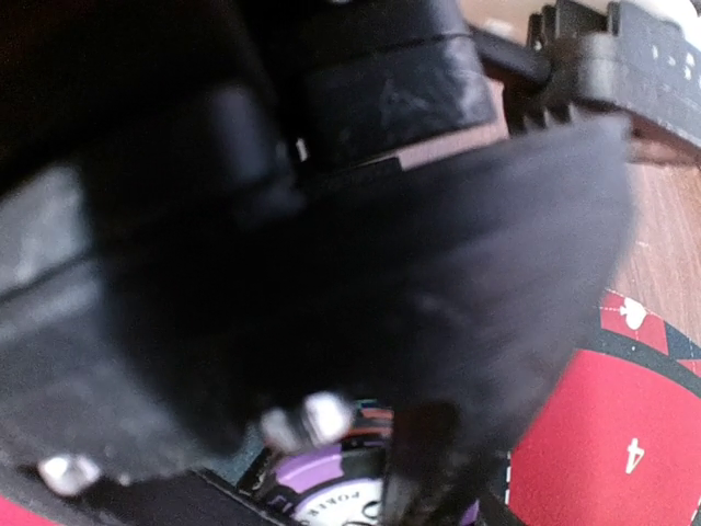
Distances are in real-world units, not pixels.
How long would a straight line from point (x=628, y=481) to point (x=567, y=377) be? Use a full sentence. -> The estimated distance from point (x=567, y=377) to point (x=628, y=481) is 2.0 inches.
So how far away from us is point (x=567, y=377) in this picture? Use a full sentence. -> From the viewpoint of this photo, point (x=567, y=377) is 4.4 inches away.
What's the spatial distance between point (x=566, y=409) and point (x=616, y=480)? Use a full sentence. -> The direct distance between point (x=566, y=409) and point (x=616, y=480) works out to 1.5 inches.
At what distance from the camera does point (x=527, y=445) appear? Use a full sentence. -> Measured from the camera, point (x=527, y=445) is 4.0 inches away.
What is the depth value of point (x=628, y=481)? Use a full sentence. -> The distance between the lens and point (x=628, y=481) is 3.7 inches.
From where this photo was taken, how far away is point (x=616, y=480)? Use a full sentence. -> The estimated depth of point (x=616, y=480) from the camera is 3.7 inches.
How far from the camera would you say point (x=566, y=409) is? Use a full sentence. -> Relative to the camera, point (x=566, y=409) sits at a depth of 4.2 inches.
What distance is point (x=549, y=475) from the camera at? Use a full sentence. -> The depth of point (x=549, y=475) is 3.8 inches.
